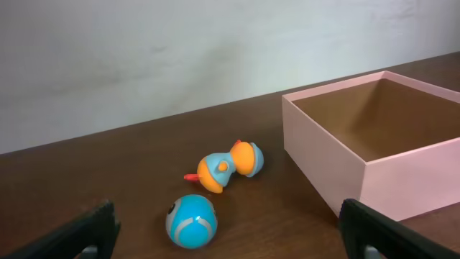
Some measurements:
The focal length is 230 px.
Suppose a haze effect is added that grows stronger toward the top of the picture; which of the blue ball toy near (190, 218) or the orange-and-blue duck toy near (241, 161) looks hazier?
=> the orange-and-blue duck toy
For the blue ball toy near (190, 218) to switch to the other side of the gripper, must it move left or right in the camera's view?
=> right
